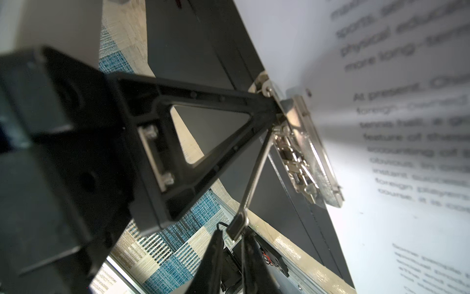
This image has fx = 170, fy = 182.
Prompt: I need to line up with the metal clip at pixel (x=305, y=157). How far sideways? Round it. Say it as you would aloud.
Response: right: five centimetres

Prompt: What forward advance puts the fingertips level with the metal clip at pixel (x=305, y=157)? Round it. Say it as you would aloud.
Response: three centimetres

